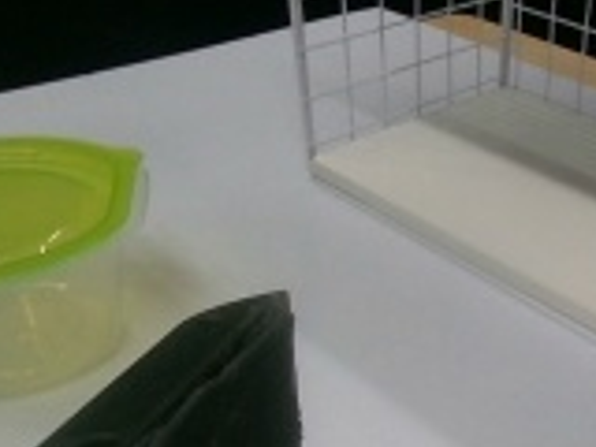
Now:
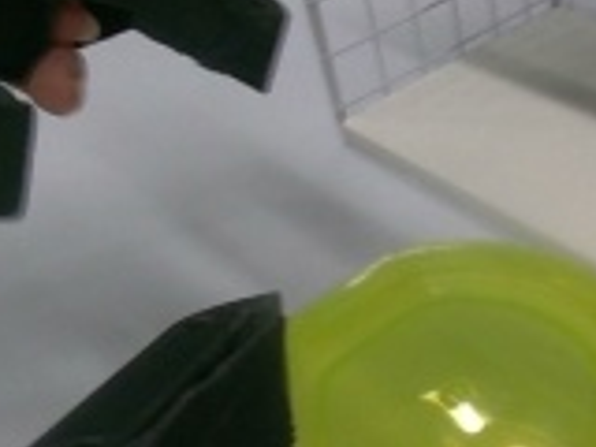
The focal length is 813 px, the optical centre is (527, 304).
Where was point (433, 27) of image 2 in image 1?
[399, 89]
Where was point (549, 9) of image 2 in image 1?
[497, 87]
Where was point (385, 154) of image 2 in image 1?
[350, 187]
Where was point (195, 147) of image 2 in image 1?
[172, 168]
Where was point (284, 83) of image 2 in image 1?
[256, 125]
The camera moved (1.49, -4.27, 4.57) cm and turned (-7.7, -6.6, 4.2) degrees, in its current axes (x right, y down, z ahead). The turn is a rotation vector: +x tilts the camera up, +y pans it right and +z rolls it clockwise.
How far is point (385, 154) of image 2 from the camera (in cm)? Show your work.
In image 1: (350, 187)
Lens distortion: small
Without the rotation = (350, 187) rotated by (7.7, 6.6, -4.2) degrees = (431, 86)
Disparity in y = 86 - 154 = -68 px
Pixels from centre = 86 - 304 = -218 px
Depth = (focal length * move down - pixels from centre * move ahead) / disparity = (813 * (-4.27) - (-218) * 4.57) / (-68) = (-3471.51 - (-996.26)) / (-68) = -2475.25 / (-68) = 36.4 cm
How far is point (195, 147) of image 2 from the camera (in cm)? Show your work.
In image 1: (172, 168)
Lens distortion: small
Without the rotation = (172, 168) rotated by (7.7, 6.6, -4.2) degrees = (257, 84)
Disparity in y = 84 - 147 = -63 px
Pixels from centre = 84 - 304 = -220 px
Depth = (focal length * move down - pixels from centre * move ahead) / disparity = (813 * (-4.27) - (-220) * 4.57) / (-63) = (-3471.51 - (-1005.4)) / (-63) = -2466.11 / (-63) = 39.1 cm
